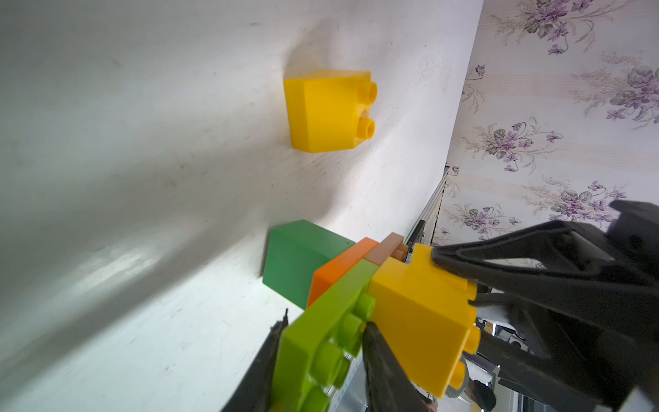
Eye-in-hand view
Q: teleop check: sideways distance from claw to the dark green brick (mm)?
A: 12 millimetres left
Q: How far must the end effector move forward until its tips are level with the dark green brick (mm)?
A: about 35 millimetres
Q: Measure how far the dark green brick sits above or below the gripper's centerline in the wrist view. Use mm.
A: 7 millimetres up
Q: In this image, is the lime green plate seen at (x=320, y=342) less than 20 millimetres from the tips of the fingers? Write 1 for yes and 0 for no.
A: 0
